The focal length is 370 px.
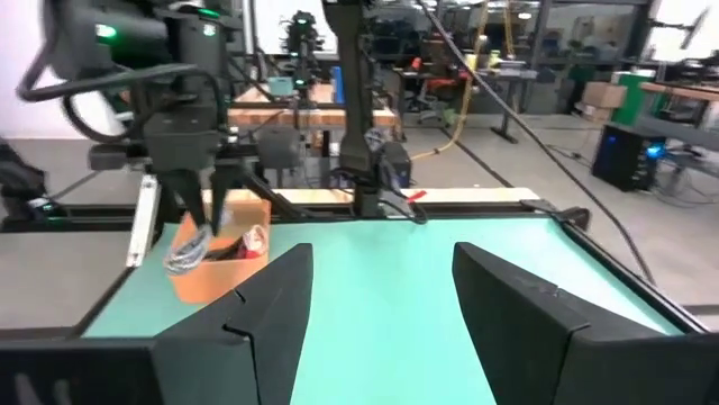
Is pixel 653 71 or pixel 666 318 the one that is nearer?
pixel 666 318

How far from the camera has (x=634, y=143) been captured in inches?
108.68

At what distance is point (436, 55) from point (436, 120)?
0.677 meters

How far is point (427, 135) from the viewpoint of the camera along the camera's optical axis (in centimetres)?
392.8

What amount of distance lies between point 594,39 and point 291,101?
181.21 inches

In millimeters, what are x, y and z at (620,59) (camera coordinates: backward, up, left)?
(-4347, 1686, -3179)

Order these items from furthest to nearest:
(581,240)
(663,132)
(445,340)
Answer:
(663,132) → (581,240) → (445,340)

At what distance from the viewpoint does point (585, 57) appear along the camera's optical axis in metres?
4.571

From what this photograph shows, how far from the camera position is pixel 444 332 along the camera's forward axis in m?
0.438

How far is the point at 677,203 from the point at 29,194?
3.584 m

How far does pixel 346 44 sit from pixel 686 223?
290.9cm

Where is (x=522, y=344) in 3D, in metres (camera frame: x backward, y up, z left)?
(-0.073, -0.029, -0.033)

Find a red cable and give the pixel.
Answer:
[252,253]

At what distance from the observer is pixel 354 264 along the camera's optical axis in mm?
555

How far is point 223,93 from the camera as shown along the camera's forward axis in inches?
12.63

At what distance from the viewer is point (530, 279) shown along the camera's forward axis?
0.266ft

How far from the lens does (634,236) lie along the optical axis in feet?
7.262

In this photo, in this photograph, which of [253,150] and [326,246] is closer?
[253,150]
